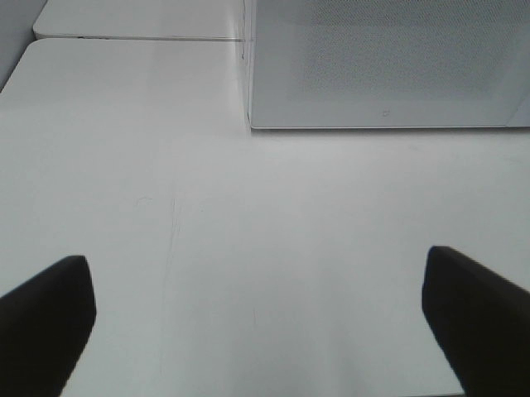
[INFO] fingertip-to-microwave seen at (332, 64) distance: 15 inches
